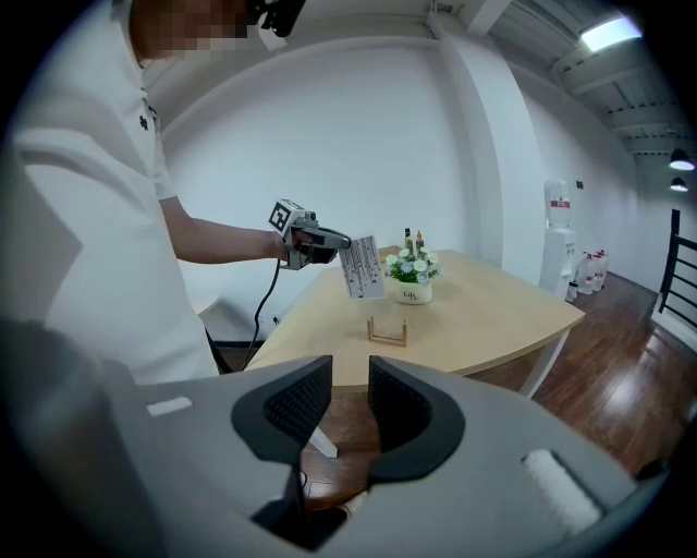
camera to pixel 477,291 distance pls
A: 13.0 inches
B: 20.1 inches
B
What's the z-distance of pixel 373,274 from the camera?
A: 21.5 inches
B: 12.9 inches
B
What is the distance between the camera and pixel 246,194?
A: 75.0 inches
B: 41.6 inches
B
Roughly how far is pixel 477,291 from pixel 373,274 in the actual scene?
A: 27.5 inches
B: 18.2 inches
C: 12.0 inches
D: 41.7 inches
B
